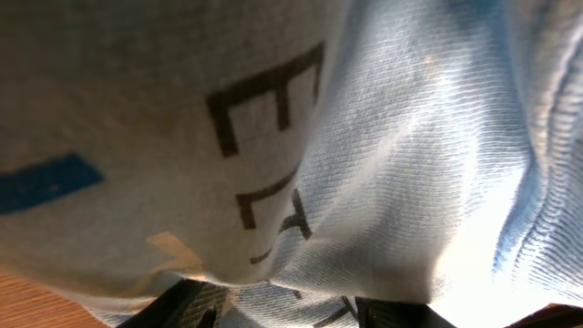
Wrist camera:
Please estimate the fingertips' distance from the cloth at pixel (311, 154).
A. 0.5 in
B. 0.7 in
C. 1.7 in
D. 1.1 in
C.
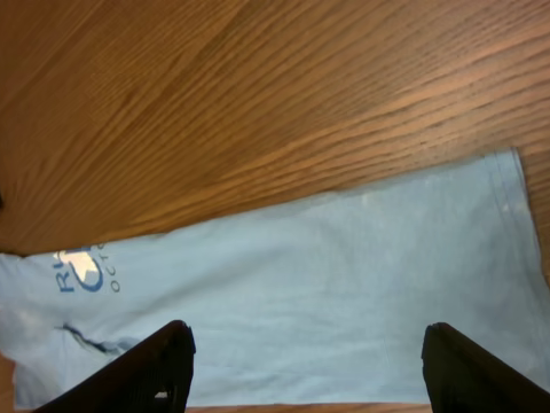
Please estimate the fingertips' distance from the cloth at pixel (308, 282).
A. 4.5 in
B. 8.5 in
B.
